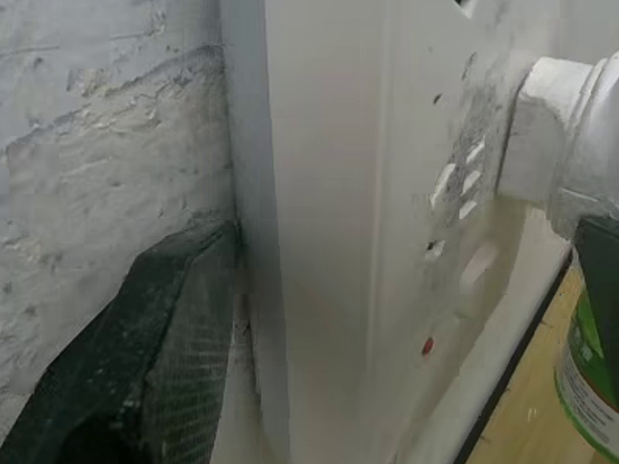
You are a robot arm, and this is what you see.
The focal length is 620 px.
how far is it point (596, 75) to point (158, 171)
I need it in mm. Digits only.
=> 82
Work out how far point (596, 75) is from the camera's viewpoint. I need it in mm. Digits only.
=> 112
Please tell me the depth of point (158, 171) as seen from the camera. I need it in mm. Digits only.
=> 90
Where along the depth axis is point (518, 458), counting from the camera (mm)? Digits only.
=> 320
